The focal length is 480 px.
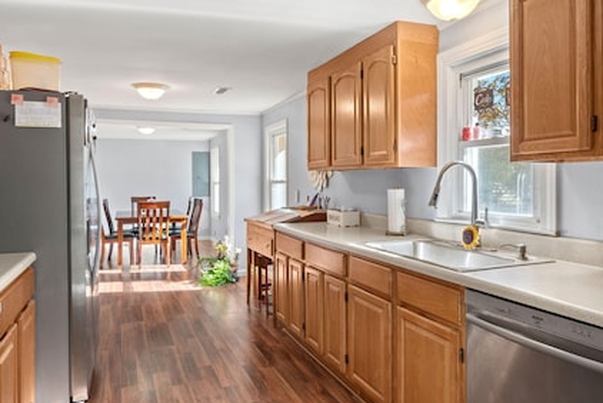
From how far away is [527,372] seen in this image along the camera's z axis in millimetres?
1559

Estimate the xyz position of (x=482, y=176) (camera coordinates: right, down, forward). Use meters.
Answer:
(1.03, -0.14, 2.73)

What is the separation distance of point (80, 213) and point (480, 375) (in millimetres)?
1998

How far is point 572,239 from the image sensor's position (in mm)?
2053

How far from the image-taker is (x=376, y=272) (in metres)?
2.41

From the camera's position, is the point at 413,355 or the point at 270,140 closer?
the point at 413,355

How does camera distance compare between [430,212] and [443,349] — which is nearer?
[443,349]

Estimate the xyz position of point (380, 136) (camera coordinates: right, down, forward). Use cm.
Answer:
(49, -41, 295)

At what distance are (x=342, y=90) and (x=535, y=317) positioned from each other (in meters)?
2.26

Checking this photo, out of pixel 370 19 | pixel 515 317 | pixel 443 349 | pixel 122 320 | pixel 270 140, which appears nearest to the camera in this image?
pixel 515 317

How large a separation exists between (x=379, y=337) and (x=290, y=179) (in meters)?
3.28

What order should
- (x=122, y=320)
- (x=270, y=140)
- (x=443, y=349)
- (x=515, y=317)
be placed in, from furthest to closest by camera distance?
1. (x=270, y=140)
2. (x=122, y=320)
3. (x=443, y=349)
4. (x=515, y=317)

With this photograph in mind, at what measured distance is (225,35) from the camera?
3035 mm

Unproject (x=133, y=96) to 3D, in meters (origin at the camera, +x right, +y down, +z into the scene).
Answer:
(-1.85, -1.16, 5.20)

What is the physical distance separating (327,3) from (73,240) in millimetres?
1836

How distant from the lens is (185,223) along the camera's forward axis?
6944mm

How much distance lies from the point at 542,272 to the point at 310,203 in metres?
3.13

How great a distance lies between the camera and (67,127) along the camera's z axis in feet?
7.88

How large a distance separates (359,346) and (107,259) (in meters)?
5.84

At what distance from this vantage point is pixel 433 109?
290 cm

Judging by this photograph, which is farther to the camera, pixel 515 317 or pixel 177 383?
pixel 177 383

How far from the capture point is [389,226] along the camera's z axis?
3.15 m

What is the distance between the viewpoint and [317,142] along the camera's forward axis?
3805 millimetres
